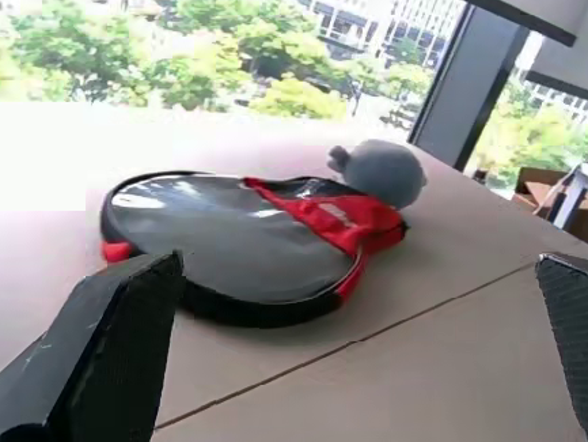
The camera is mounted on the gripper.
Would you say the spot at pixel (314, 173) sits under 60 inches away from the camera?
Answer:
yes
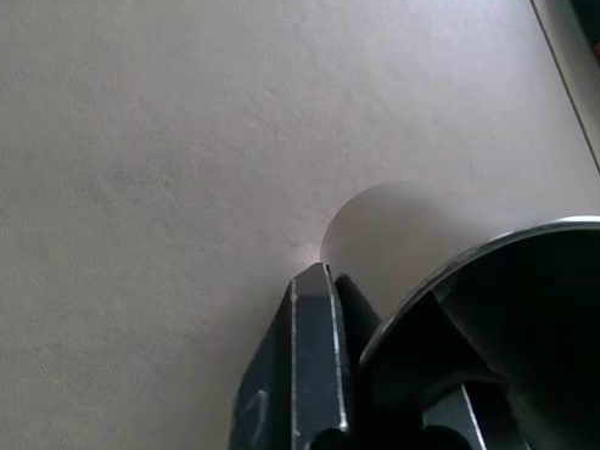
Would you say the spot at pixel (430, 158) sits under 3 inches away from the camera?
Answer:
no
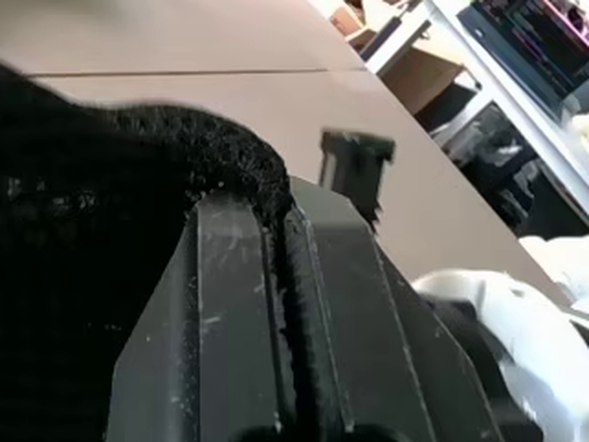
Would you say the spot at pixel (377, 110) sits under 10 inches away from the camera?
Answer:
no
